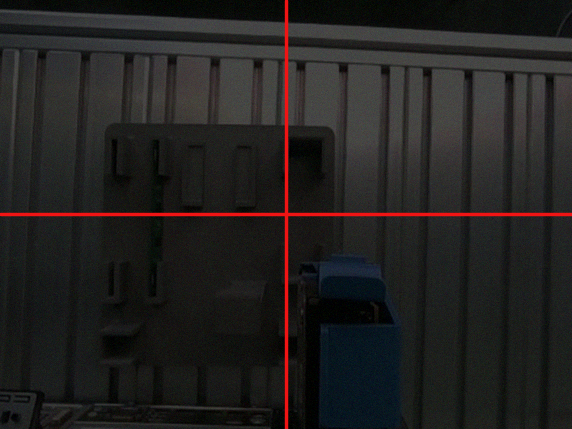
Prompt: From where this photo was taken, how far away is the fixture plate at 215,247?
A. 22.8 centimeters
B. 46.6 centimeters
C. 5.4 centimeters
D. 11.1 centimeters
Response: B. 46.6 centimeters

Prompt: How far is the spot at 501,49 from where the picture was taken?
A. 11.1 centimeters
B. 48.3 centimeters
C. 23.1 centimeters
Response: B. 48.3 centimeters

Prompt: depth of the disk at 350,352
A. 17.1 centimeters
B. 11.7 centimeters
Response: B. 11.7 centimeters

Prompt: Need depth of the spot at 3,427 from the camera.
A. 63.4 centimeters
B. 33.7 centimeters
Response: B. 33.7 centimeters

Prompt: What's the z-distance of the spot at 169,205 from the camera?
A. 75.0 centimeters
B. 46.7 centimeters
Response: B. 46.7 centimeters

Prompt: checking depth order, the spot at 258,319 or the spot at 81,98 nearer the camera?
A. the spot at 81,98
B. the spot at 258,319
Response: B. the spot at 258,319

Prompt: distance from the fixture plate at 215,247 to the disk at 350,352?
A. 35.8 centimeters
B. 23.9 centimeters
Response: A. 35.8 centimeters

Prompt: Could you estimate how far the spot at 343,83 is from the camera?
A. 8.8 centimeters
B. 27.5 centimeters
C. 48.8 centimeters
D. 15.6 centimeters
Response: C. 48.8 centimeters

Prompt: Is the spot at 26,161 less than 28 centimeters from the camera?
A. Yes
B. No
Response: B. No

